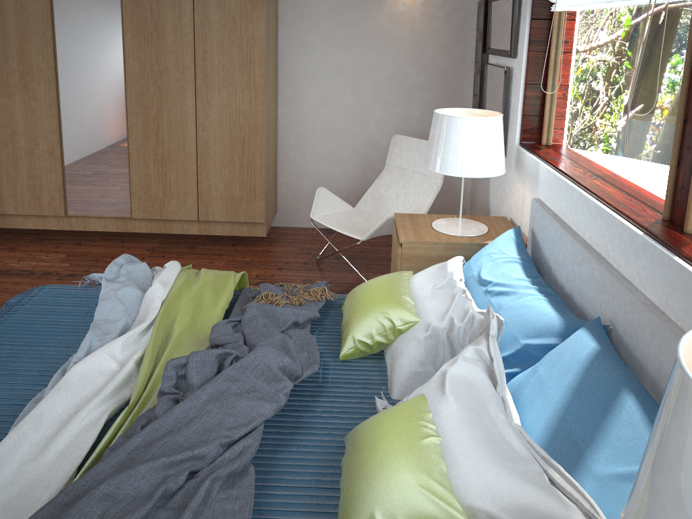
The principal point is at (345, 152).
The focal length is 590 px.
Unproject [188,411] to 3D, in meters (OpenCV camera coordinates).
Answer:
(-0.43, 0.70, 1.60)

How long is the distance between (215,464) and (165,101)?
2648 millimetres

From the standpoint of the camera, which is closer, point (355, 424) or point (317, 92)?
point (355, 424)

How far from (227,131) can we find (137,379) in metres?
2.07

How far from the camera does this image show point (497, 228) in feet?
9.79

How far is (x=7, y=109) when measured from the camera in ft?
12.3

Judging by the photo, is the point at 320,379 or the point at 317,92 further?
the point at 317,92

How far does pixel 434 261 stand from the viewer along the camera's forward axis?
9.17 feet

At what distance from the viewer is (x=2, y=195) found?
3.86 m

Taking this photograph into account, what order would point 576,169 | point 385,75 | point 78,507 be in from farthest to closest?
point 385,75 → point 576,169 → point 78,507

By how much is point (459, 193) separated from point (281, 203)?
4.39 ft

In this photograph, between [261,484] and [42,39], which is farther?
[42,39]

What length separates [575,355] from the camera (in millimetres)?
1690

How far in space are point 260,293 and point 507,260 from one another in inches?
41.6

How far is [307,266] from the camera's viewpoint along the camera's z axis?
375 centimetres

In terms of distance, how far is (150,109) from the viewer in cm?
372

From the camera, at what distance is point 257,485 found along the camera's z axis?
1541mm

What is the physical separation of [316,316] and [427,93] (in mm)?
2347

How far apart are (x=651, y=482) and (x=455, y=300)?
1.39 metres

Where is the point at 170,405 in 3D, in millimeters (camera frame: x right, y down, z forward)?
(-487, 702, 1638)

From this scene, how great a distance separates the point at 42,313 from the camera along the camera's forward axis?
242 cm

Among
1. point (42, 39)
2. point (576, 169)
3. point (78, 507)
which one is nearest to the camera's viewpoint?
point (78, 507)

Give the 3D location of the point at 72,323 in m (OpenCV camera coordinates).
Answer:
(-1.09, 0.68, 2.35)
